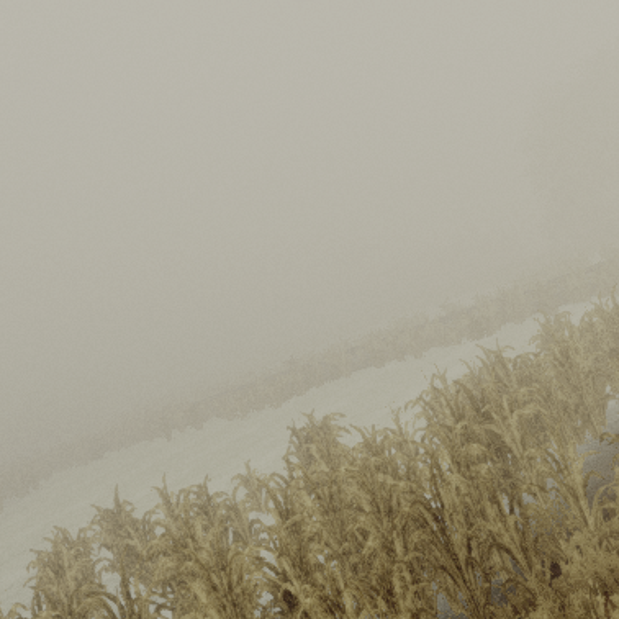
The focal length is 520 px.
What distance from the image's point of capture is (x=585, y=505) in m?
5.57

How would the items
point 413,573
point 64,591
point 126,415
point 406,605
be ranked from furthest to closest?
point 126,415 > point 64,591 > point 413,573 > point 406,605

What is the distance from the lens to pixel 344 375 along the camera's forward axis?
91.3 ft

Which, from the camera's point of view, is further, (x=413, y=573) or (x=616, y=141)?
(x=616, y=141)

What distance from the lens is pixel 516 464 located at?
7712mm

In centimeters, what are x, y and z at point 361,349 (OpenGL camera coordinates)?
(304, -221, -2891)

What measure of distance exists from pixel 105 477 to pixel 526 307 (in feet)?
76.3

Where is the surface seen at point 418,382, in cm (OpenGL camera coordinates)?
(453, -295, -2092)

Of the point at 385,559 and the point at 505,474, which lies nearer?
the point at 385,559

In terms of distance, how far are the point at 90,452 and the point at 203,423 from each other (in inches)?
378

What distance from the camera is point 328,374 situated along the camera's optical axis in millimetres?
30442

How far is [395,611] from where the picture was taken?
4.86m

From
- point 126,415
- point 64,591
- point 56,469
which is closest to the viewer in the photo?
point 64,591

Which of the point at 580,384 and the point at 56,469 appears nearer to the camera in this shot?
the point at 580,384

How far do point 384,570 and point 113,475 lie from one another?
88.6ft

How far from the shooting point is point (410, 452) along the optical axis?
948 centimetres
